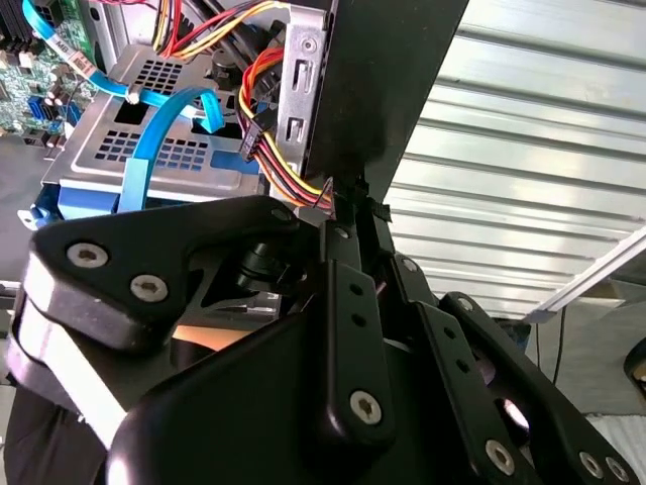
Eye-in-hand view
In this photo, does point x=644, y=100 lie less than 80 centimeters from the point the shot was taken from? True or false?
true

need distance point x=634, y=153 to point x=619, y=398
346.1 centimeters

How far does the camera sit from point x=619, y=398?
295.0 centimeters

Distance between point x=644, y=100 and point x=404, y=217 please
23.2 centimeters

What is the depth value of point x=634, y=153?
37.0 centimeters

